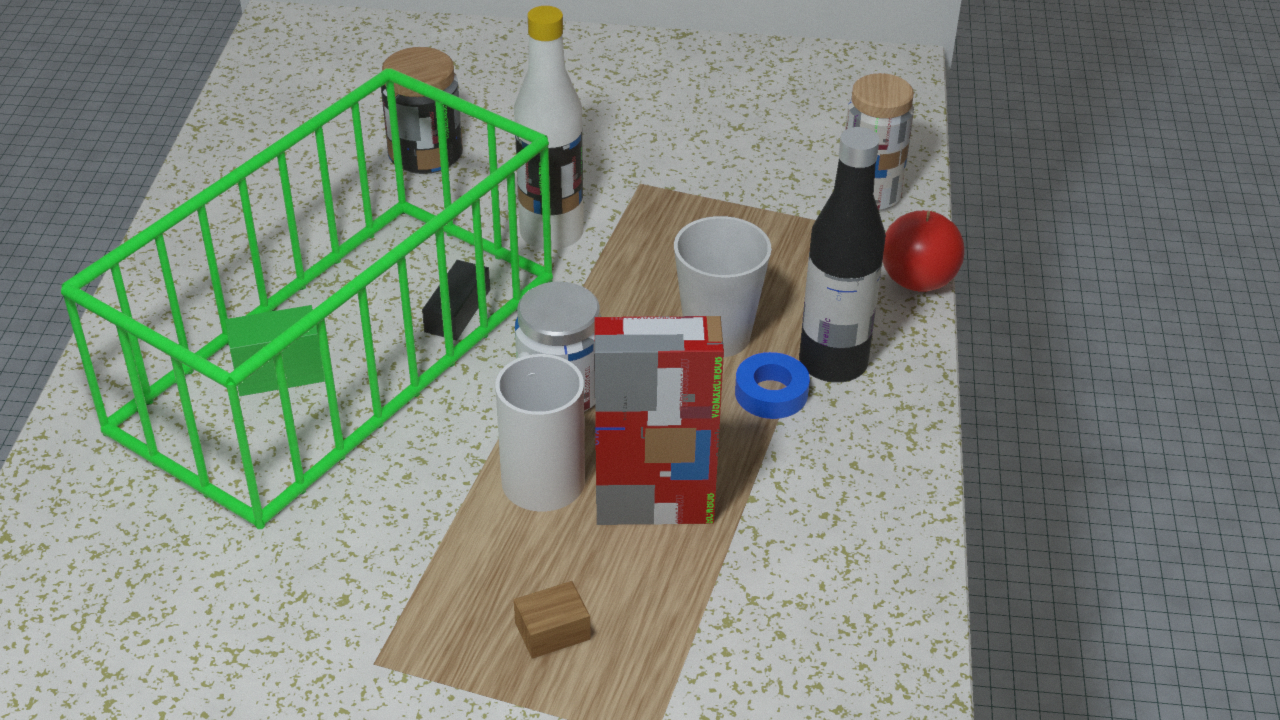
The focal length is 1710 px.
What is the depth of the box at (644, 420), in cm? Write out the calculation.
True size ≈ 9.1 cm
Edge pixels: (595, 420), (719, 420)
Apparent size = 719 - 595 = 124 px
Depth = focal length × true size / apparent size = 1710 × 9.1 / 124 = 125.5 cm
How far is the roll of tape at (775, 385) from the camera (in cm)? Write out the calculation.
True size ≈ 6.1 cm
Edge pixels: (735, 385), (808, 385)
Apparent size = 808 - 735 = 73 px
Depth = focal length × true size / apparent size = 1710 × 6.1 / 73 = 142.9 cm
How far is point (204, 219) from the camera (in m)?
1.388
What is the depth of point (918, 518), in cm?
134.0
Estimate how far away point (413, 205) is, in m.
1.610
